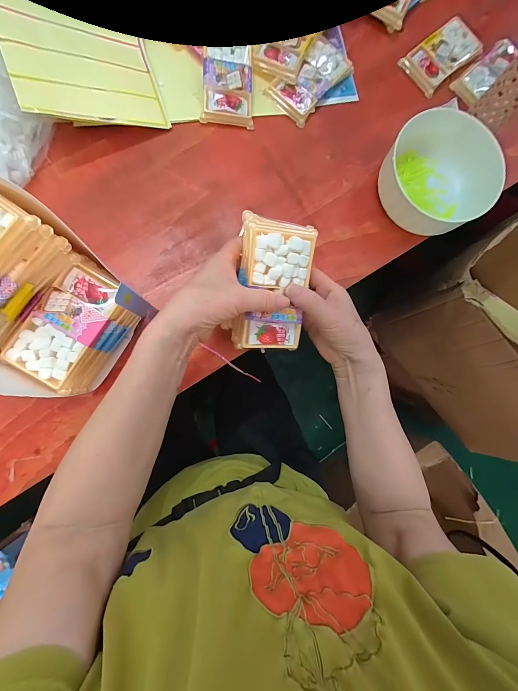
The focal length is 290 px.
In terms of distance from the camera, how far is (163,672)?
0.164 metres

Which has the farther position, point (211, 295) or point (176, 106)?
point (176, 106)

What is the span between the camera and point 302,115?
1.428 feet

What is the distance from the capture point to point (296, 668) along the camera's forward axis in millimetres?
159

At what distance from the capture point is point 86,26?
15.32 inches

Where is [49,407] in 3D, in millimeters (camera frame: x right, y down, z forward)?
(-266, 79, 363)

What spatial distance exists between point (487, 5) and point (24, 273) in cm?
86.1

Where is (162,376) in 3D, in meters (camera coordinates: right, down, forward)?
(-0.093, 0.030, 0.276)

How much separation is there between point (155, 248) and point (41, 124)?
21.4cm

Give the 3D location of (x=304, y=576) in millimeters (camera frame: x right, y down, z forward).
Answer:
(35, 180, 222)

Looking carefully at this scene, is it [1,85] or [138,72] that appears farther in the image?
[138,72]

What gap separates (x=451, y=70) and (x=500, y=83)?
126mm

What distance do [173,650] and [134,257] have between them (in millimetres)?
393

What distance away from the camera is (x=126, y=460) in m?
0.267

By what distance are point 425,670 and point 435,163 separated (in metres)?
0.582

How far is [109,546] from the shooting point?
0.813 feet

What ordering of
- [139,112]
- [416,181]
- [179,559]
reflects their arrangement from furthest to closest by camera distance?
[416,181], [139,112], [179,559]

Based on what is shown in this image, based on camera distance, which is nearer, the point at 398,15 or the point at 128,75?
the point at 128,75

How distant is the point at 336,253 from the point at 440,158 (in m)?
0.218

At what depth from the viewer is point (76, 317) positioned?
12.12 inches

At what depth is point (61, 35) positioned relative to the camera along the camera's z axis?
37.3cm

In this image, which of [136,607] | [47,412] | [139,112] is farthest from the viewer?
[139,112]

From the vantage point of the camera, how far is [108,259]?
1.243 ft
